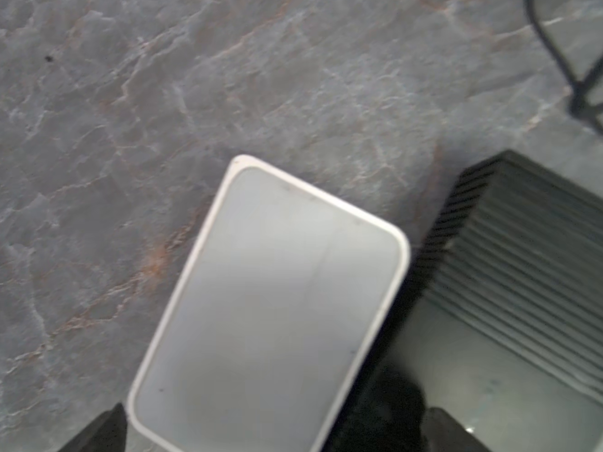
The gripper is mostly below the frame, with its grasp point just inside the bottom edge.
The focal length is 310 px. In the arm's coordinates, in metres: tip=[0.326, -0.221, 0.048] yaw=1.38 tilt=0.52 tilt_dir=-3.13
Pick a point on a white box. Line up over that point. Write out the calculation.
White box: at (266, 336)
Spot straight below the gripper: (267, 410)
Error right in the picture ~ -0.001 m
Error up in the picture ~ 0.024 m
Picture right, in the arm's axes = (cos(yaw), sin(yaw)) = (cos(1.38), sin(1.38)) = (0.190, 0.982)
Picture up, in the arm's axes = (-sin(yaw), cos(yaw)) = (-0.982, 0.190)
Move = error right * picture right + error up * picture up = -0.001 * (0.190, 0.982) + 0.024 * (-0.982, 0.190) = (-0.024, 0.004) m
New position = tip + move = (0.326, -0.221) + (-0.024, 0.004) = (0.302, -0.217) m
Distance to move = sqrt((-0.024)**2 + 0.004**2) = 0.024 m
Lined up before the move (within 0.02 m)? 0.024 >= 0.02, so no
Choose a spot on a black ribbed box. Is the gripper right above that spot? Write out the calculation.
Black ribbed box: at (561, 279)
Spot straight below the gripper: (267, 410)
Error right in the picture ~ 0.091 m
Error up in the picture ~ 0.043 m
Picture right, in the arm's axes = (cos(yaw), sin(yaw)) = (cos(1.38), sin(1.38)) = (0.190, 0.982)
Picture up, in the arm's axes = (-sin(yaw), cos(yaw)) = (-0.982, 0.190)
Move = error right * picture right + error up * picture up = 0.091 * (0.190, 0.982) + 0.043 * (-0.982, 0.190) = (-0.025, 0.098) m
New position = tip + move = (0.326, -0.221) + (-0.025, 0.098) = (0.301, -0.123) m
Distance to move = sqrt((-0.025)**2 + 0.098**2) = 0.101 m
Lined up (within 0.02 m)? 0.101 >= 0.02, so no
